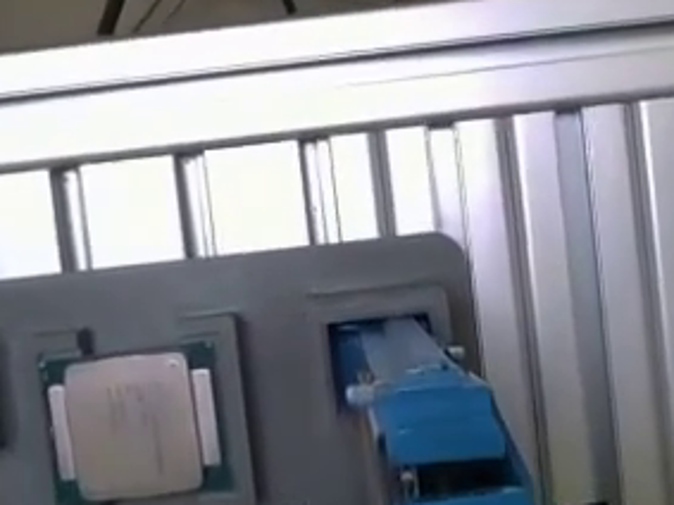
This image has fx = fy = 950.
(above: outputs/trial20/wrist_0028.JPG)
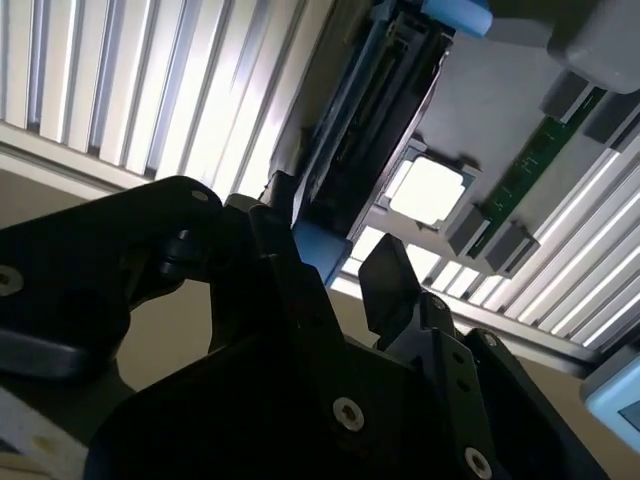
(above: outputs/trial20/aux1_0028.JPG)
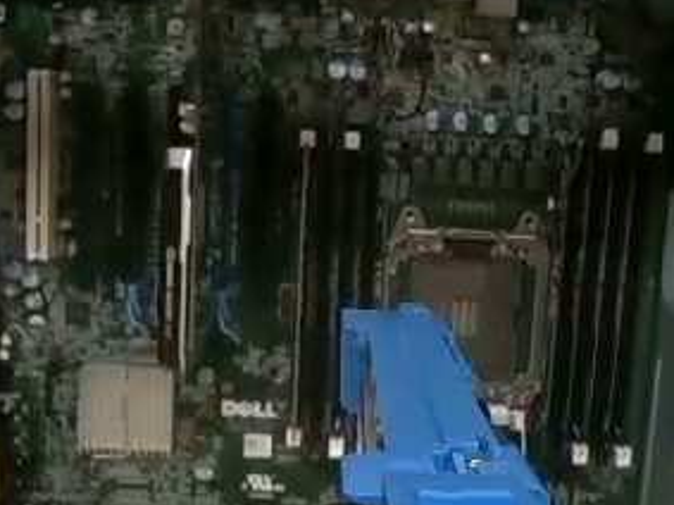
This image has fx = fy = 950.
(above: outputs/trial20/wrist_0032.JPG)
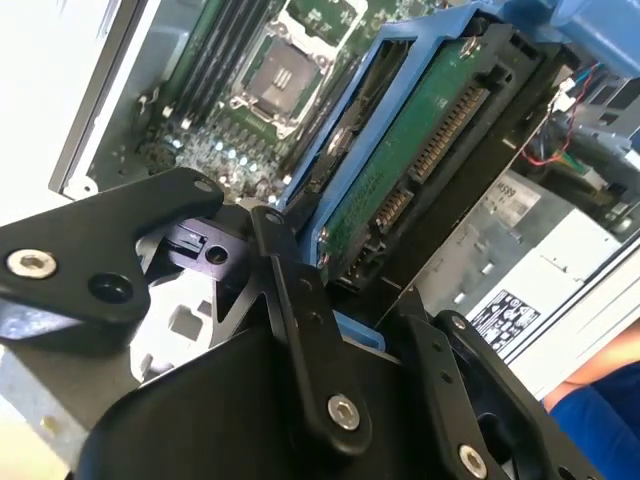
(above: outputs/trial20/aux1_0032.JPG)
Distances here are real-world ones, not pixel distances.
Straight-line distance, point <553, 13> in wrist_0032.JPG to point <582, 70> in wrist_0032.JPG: 1.2in.
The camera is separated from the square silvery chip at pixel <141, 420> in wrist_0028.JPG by 11.1in.
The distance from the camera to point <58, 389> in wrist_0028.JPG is 11.2in.
